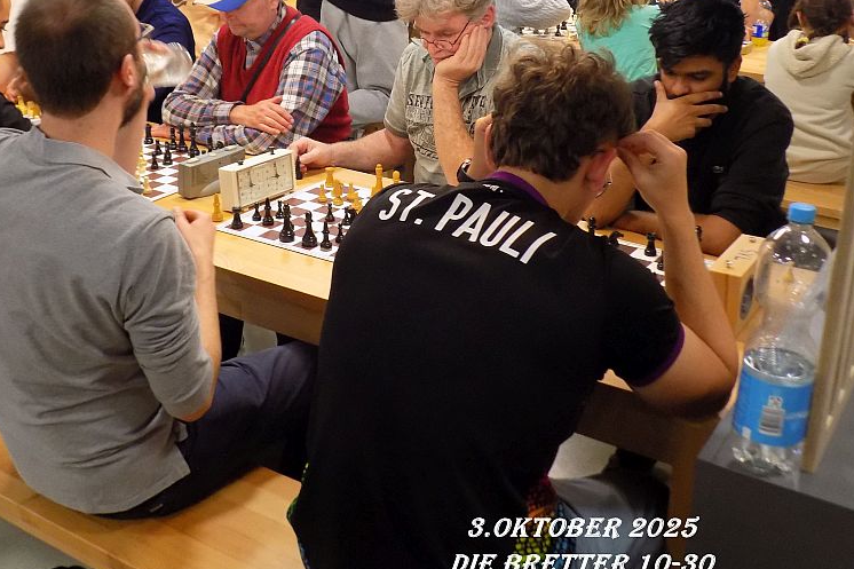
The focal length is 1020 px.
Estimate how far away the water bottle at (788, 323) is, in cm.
124.4
